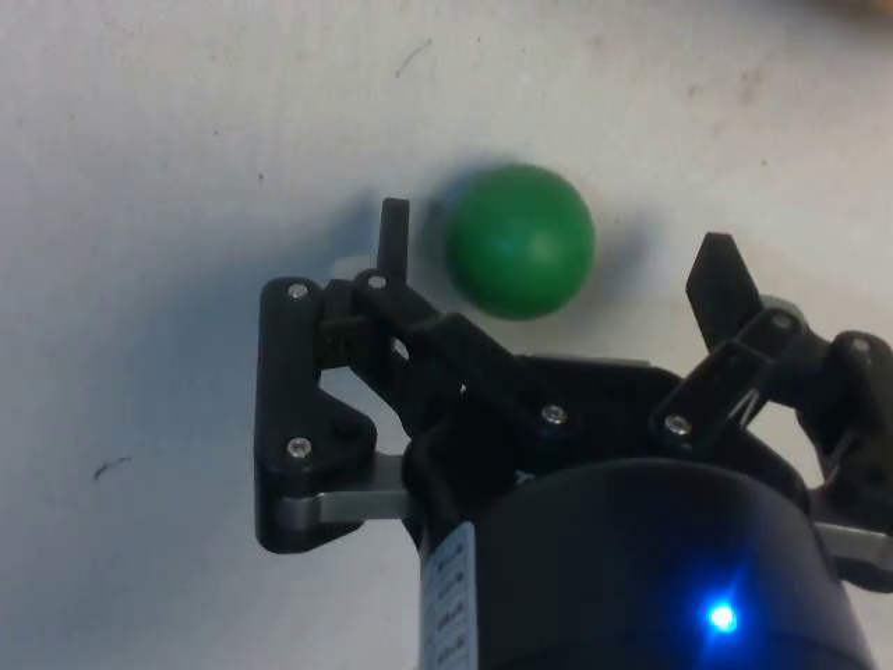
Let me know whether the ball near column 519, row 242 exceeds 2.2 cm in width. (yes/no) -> Yes
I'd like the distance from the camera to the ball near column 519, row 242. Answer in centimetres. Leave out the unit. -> 22.5
